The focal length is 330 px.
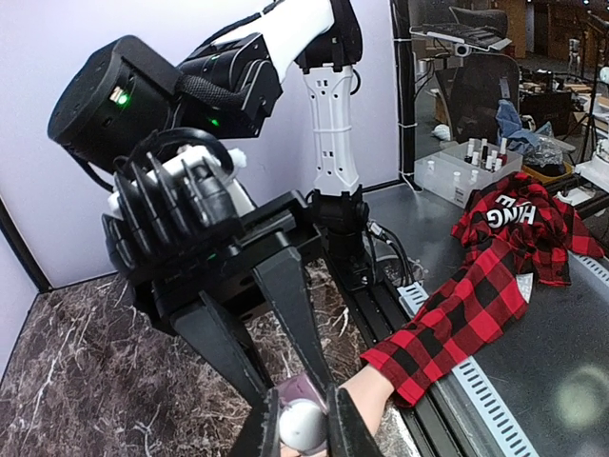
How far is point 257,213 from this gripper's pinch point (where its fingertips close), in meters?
0.091

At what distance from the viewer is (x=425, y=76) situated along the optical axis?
25.65 inches

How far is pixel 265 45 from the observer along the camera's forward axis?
0.228 m

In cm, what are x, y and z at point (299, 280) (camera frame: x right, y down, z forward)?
(0.1, 2.2, 14.0)

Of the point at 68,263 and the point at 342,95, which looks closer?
the point at 342,95

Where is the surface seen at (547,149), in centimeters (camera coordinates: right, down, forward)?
(107.4, -34.6, 108.4)

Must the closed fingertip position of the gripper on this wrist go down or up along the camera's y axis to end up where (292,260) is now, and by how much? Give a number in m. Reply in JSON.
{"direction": "up", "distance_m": 0.041}

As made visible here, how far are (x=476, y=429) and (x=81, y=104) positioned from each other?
1.541ft

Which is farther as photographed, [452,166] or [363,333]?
[452,166]

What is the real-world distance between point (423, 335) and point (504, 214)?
0.289 m

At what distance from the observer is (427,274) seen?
0.528 metres

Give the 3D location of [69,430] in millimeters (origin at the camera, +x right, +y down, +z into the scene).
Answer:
(-348, 308, 350)

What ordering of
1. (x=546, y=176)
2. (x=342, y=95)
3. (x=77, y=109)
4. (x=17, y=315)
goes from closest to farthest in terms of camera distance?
(x=77, y=109), (x=342, y=95), (x=17, y=315), (x=546, y=176)

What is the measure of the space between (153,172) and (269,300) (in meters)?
0.080

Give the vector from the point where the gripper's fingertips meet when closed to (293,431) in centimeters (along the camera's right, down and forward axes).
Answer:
(-0.3, 0.7, -0.6)

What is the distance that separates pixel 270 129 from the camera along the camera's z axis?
66.3 centimetres

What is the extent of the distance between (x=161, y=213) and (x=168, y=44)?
61.0 cm

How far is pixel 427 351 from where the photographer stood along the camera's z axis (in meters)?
0.368

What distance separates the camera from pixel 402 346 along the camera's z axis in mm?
373

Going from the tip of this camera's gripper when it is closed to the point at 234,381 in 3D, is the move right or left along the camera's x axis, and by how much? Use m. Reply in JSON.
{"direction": "left", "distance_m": 0.029}

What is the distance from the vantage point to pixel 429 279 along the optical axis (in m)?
0.517

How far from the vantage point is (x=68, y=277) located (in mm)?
728

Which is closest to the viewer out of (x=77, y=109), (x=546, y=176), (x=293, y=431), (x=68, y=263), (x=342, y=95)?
(x=293, y=431)

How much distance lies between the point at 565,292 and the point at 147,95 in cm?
62.7

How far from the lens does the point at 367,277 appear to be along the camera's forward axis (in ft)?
1.765

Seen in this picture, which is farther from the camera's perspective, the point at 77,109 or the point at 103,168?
the point at 103,168

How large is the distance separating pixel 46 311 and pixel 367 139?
86.0 cm
